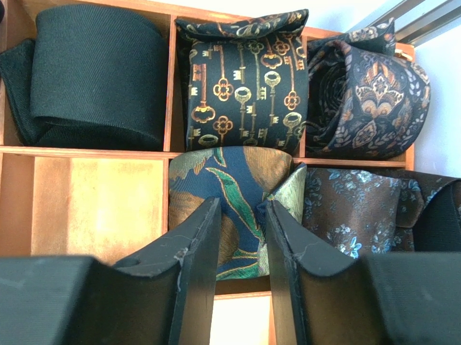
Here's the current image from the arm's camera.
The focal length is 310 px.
Q: Is the brown wooden compartment tray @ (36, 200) left or right of the robot hand? Tell me briefly.
A: Hmm, left.
Q: After going 1 cm forward, am I still short of the brown wooden compartment tray? True or false?
A: True
